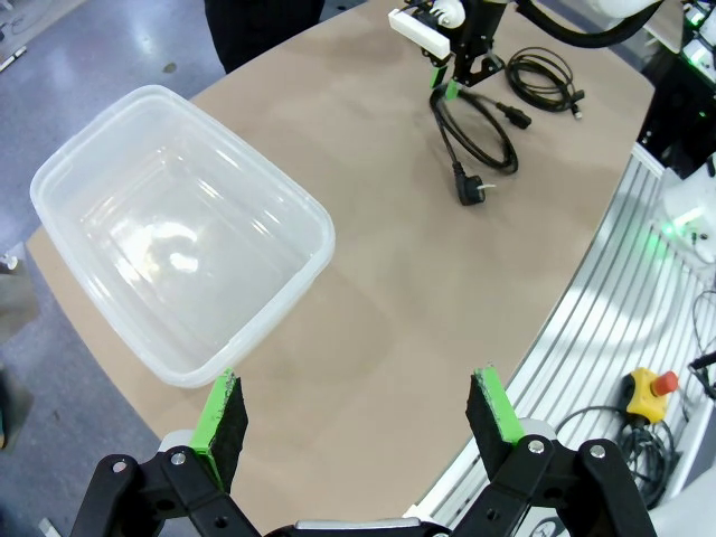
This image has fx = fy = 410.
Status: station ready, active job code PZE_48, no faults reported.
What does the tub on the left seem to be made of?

It seems to be made of translucent plastic.

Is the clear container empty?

Yes, it's empty.

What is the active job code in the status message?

The active job code is PZE_48.

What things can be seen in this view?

A clear tub, coiled black cables, a tan table, robot grippers, and a yellow box with a red button.

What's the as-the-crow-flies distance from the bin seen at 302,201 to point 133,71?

about 82.3 inches

